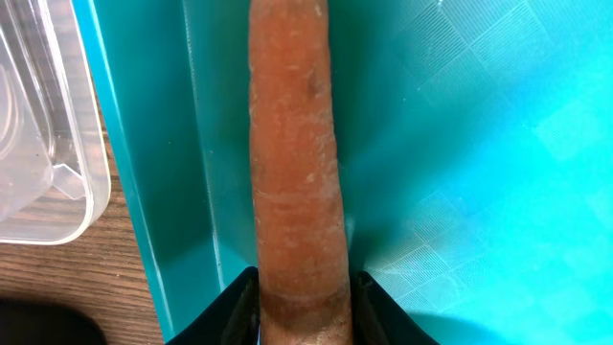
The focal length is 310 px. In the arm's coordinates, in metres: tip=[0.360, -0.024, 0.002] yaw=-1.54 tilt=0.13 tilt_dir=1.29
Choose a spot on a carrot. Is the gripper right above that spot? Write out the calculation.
Carrot: at (305, 295)
Going straight down, the gripper lands at: (304, 283)
Error right in the picture ≈ 0.002 m
Error up in the picture ≈ 0.012 m, after correcting for the viewing angle (in raw pixels, the point is below the landing spot)
Picture right, in the arm's axes = (cos(yaw), sin(yaw)) = (cos(-1.54), sin(-1.54)) = (0.031, -1.000)
Picture up, in the arm's axes = (-sin(yaw), cos(yaw)) = (1.000, 0.031)
Move = error right × picture right + error up × picture up = 0.002 × (0.031, -1.000) + 0.012 × (1.000, 0.031) = (0.012, -0.002) m
Goal = tip + move = (0.360, -0.024) + (0.012, -0.002) = (0.372, -0.026) m
Length of the move = √(0.012² + (-0.002)²) = 0.012 m
Lined up (within 0.02 m)? 0.012 < 0.02, so yes
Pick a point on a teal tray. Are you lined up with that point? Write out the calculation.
Teal tray: at (473, 80)
Going straight down, the gripper lands at: (304, 283)
Error right in the picture ≈ 0.037 m
Error up in the picture ≈ 0.061 m
Picture right, in the arm's axes = (cos(yaw), sin(yaw)) = (cos(-1.54), sin(-1.54)) = (0.031, -1.000)
Picture up, in the arm's axes = (-sin(yaw), cos(yaw)) = (1.000, 0.031)
Move = error right × picture right + error up × picture up = 0.037 × (0.031, -1.000) + 0.061 × (1.000, 0.031) = (0.062, -0.035) m
Goal = tip + move = (0.360, -0.024) + (0.062, -0.035) = (0.422, -0.059) m
Length of the move = √(0.062² + (-0.035)²) = 0.071 m
Lined up (within 0.02 m)? 0.071 ≥ 0.02, so no
